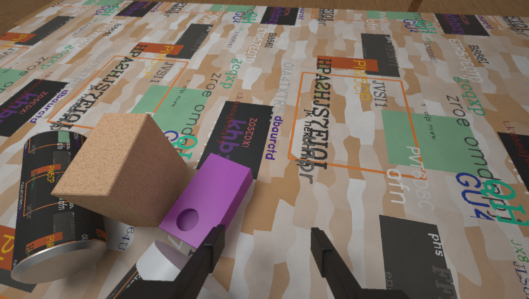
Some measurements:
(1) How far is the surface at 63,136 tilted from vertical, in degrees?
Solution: 48
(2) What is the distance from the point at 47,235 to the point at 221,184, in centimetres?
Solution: 12.7
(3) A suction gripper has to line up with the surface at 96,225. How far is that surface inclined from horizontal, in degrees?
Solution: 85
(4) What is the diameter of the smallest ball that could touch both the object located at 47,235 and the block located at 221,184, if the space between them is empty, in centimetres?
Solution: 4.5
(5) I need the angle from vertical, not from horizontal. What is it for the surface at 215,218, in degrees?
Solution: 90
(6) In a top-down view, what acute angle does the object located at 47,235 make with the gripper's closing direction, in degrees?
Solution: 57
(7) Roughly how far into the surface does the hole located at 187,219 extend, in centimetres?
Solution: 0.8
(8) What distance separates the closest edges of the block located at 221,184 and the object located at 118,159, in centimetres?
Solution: 0.5
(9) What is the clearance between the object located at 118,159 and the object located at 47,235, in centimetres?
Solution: 1.2
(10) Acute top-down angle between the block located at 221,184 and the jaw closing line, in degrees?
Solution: 67
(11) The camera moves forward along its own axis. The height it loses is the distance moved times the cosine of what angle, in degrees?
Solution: 34
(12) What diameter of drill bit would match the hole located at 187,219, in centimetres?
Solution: 1.9
